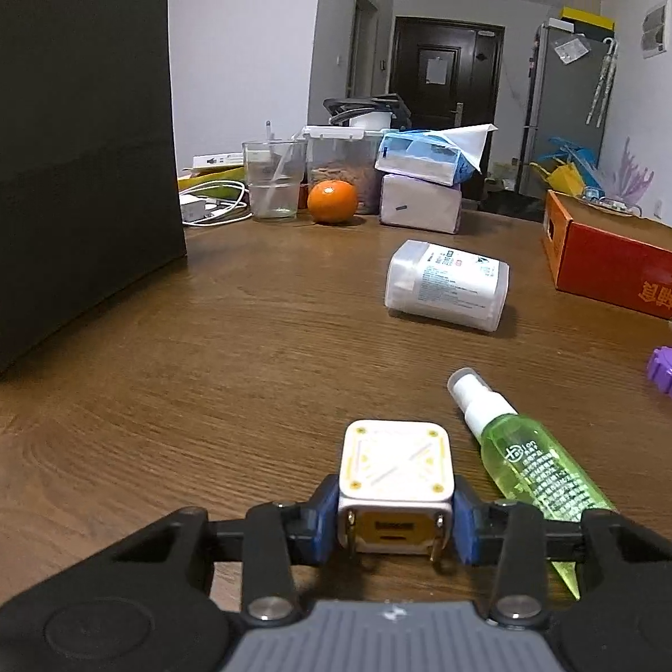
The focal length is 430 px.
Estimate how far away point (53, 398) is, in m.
0.20
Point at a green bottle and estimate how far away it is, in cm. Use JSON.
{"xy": [529, 466], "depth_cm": 15.6}
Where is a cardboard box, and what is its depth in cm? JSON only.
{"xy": [646, 266], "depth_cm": 34.5}
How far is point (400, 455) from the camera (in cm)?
14.5
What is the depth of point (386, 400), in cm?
22.7
